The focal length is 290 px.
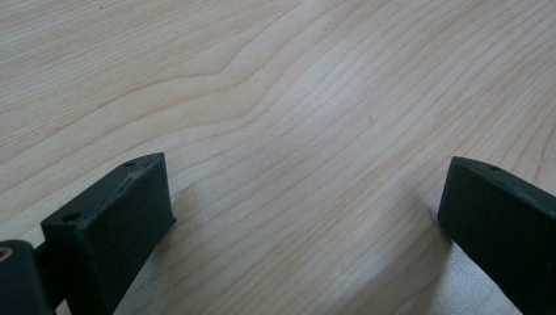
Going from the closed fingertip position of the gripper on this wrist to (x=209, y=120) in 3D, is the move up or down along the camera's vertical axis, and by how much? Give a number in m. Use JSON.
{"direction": "up", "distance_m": 0.023}

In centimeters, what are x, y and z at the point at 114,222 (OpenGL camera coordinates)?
(-3.7, -1.4, -6.3)

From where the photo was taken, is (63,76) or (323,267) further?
(63,76)

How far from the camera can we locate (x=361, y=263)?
9.2 centimetres

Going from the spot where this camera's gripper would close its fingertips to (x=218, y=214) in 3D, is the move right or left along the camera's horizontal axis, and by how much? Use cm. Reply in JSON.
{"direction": "left", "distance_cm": 3.0}

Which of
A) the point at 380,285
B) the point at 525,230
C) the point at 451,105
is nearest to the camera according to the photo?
the point at 525,230

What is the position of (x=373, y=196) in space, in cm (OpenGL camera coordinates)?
(3.4, -1.4, -10.1)

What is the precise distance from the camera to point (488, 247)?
0.232 ft

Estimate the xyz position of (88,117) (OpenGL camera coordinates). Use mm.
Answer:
(-77, 16, -115)

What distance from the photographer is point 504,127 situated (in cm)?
11.3

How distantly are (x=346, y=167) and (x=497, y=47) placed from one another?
97 mm

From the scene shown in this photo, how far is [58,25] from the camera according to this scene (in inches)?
5.37

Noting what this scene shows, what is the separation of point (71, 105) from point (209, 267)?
8.9 cm

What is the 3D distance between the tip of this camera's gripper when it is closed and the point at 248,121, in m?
0.031

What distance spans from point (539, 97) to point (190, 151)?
146 mm

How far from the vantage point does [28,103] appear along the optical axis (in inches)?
4.63

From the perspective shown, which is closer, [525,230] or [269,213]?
[525,230]

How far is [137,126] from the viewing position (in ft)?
0.371

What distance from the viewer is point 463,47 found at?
0.131m

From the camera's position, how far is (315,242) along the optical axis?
0.311 feet

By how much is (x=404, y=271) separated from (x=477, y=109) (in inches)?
2.95

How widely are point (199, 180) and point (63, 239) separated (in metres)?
0.051

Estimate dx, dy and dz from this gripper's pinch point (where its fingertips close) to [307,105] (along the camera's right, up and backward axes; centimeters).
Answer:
(0.3, 2.9, -0.4)

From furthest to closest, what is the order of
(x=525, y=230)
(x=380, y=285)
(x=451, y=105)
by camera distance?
(x=451, y=105) > (x=380, y=285) > (x=525, y=230)

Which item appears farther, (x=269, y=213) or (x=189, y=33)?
(x=189, y=33)

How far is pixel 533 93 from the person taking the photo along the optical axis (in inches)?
4.73

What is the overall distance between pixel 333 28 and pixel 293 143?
6.6 centimetres
